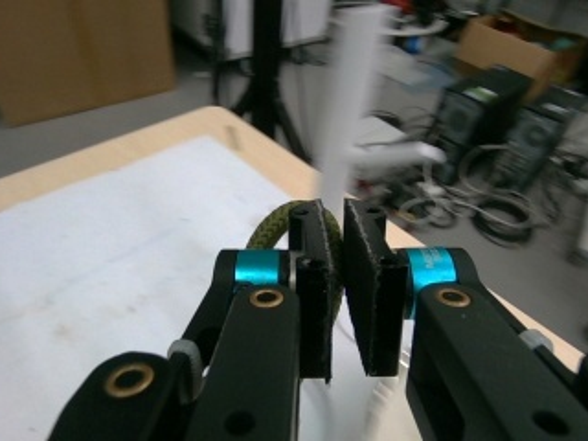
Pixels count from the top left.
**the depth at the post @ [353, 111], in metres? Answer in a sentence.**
From where the picture was taken, the post @ [353, 111] is about 0.19 meters away.

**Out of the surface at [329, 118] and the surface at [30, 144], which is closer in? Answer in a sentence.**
In the comparison between the surface at [329, 118] and the surface at [30, 144], the closer to the camera is the surface at [329, 118].

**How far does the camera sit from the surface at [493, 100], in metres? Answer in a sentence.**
The scene depth at the surface at [493, 100] is 1.38 meters.

